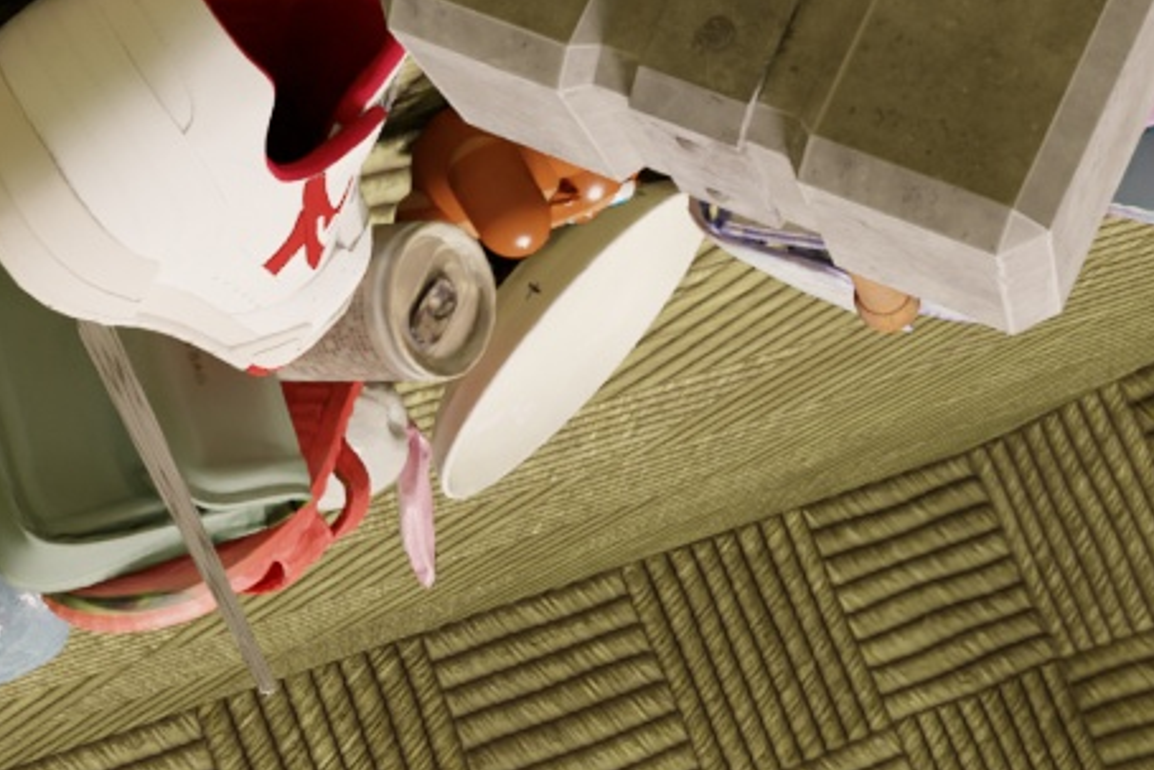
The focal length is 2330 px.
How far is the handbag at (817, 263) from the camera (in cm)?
105.1
